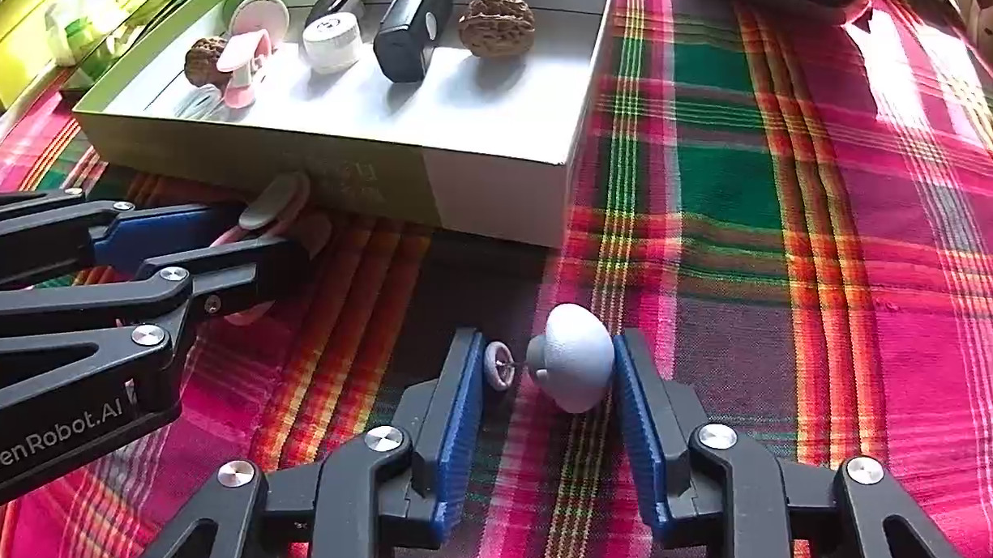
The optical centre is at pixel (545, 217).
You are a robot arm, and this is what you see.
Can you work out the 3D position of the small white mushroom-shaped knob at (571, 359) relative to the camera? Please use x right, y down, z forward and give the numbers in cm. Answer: (0.6, 3.1, 10.4)
